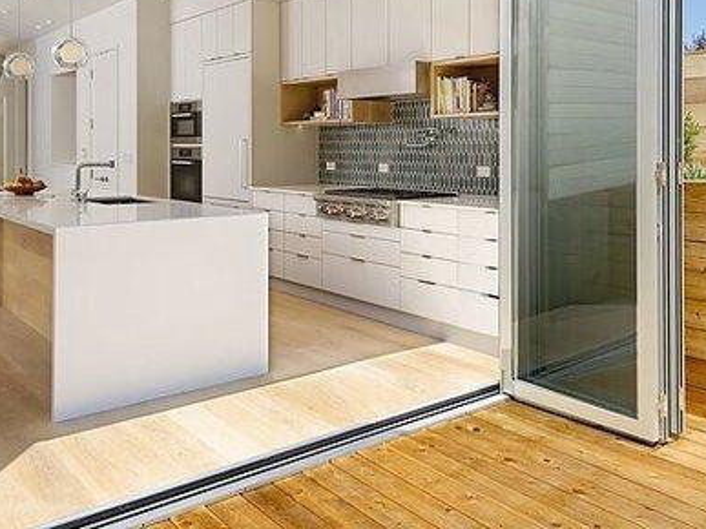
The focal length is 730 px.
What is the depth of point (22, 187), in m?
5.203
